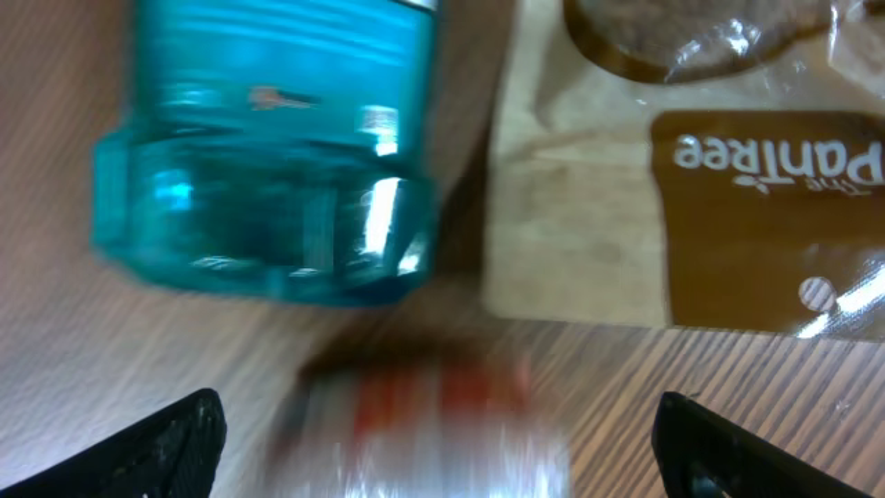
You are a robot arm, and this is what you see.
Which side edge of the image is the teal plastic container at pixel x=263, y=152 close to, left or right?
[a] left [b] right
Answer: [a] left
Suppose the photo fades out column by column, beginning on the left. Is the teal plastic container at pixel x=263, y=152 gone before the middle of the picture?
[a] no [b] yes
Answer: [b] yes
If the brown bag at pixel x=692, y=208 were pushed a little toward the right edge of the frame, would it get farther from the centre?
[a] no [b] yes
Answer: [b] yes
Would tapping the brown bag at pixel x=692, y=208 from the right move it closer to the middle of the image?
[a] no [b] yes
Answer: [b] yes
